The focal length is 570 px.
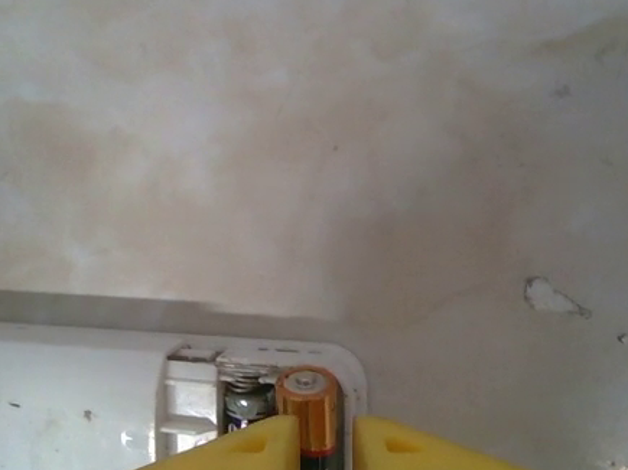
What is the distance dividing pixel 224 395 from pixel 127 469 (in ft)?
0.076

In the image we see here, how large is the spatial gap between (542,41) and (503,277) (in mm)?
42

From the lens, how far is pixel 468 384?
0.106 metres

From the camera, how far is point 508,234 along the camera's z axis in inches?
4.01

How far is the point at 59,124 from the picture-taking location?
4.84 inches

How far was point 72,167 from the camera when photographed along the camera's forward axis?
123 mm

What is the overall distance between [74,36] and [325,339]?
83mm

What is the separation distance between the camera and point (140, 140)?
0.118 m

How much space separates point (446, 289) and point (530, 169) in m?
0.026

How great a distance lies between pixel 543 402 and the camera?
0.103 metres

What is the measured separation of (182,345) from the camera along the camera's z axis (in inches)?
4.41

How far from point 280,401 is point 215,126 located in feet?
0.181

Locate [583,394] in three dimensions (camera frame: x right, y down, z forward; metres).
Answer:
(0.049, 0.029, 0.101)

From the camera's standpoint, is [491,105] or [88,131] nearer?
[491,105]

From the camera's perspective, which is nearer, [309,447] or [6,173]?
[309,447]

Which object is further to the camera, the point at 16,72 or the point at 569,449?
the point at 16,72

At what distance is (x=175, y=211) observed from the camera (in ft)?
0.386

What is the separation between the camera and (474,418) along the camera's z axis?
10.6cm

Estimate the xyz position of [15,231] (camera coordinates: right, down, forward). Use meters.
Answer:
(-0.067, -0.001, 0.128)

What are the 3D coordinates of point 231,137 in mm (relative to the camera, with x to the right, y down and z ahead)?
(-16, -19, 113)
